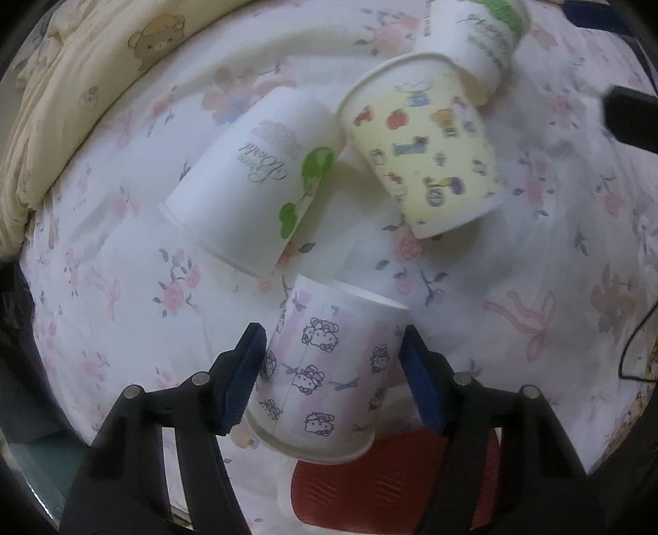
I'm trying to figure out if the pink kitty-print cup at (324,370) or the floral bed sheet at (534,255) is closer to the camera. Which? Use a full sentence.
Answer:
When the pink kitty-print cup at (324,370) and the floral bed sheet at (534,255) are compared by distance to the camera, the closer is the pink kitty-print cup.
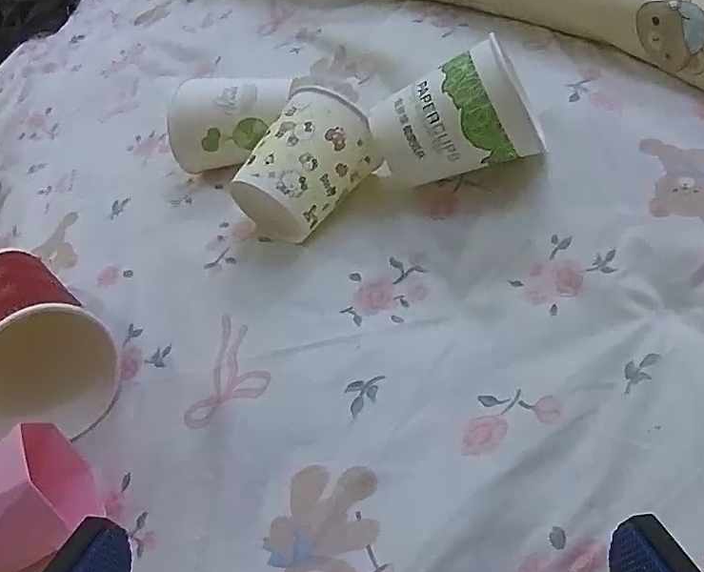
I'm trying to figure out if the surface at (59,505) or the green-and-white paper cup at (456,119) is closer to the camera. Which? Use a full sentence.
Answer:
When the surface at (59,505) and the green-and-white paper cup at (456,119) are compared by distance to the camera, the closer is the surface at (59,505).
